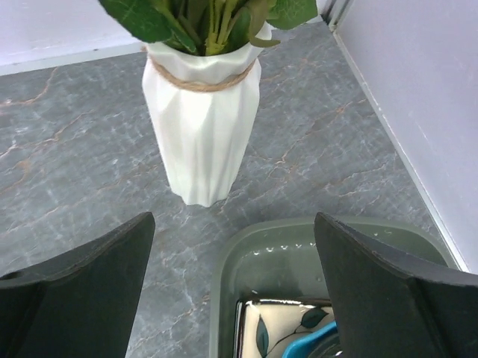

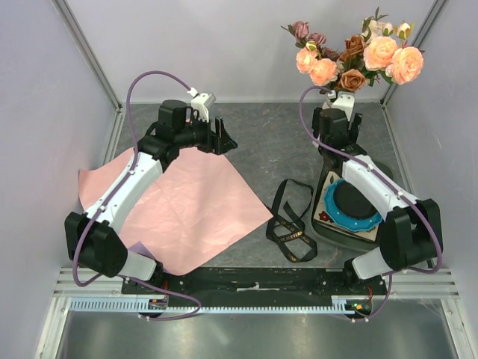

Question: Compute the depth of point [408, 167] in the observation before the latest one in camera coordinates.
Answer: approximately 418 mm

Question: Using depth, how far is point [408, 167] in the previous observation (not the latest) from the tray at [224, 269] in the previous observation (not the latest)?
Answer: approximately 311 mm

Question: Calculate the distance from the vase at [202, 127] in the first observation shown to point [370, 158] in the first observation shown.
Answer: approximately 310 mm

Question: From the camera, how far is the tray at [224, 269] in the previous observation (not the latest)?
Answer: approximately 280 mm

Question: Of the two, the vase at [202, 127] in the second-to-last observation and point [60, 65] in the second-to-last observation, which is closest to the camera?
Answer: the vase at [202, 127] in the second-to-last observation

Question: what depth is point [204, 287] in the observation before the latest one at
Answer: approximately 325 mm

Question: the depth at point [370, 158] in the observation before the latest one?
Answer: approximately 410 mm

